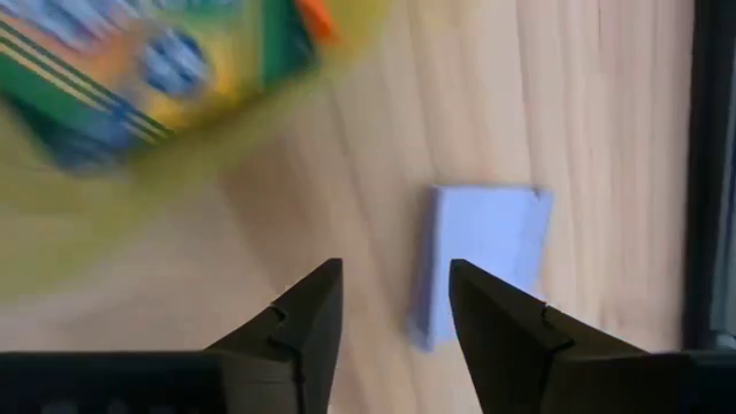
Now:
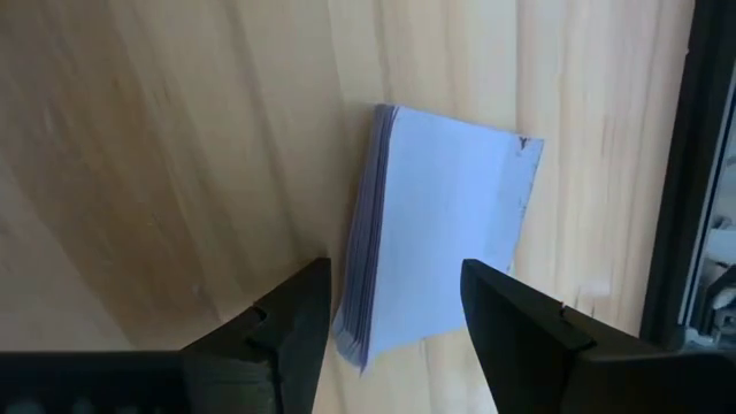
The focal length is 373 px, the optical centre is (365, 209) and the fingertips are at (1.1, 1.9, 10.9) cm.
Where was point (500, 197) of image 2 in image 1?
[523, 236]
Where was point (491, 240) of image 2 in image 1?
[518, 267]
